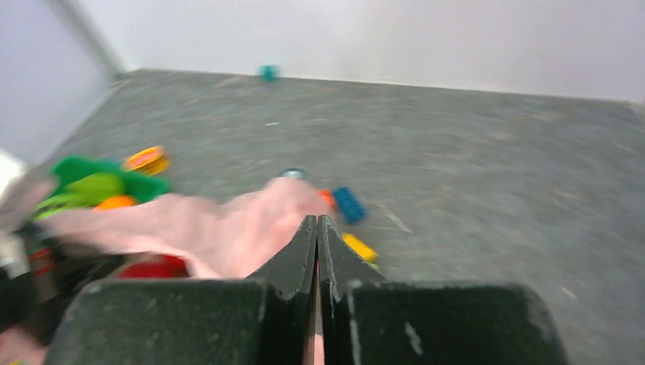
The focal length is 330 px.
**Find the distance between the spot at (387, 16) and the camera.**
The camera is 57.4cm from the spot at (387, 16).

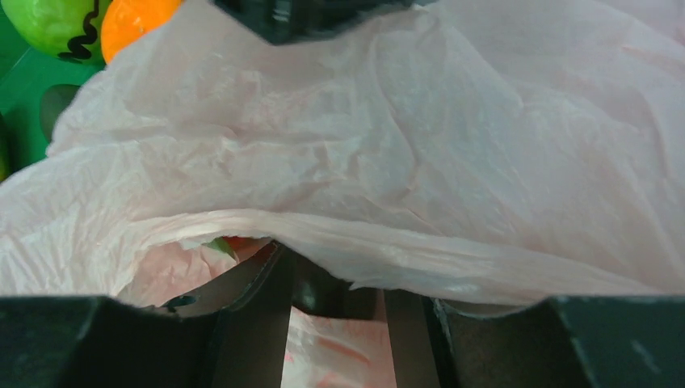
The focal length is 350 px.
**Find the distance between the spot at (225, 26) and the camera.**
The camera is 15.0cm from the spot at (225, 26).

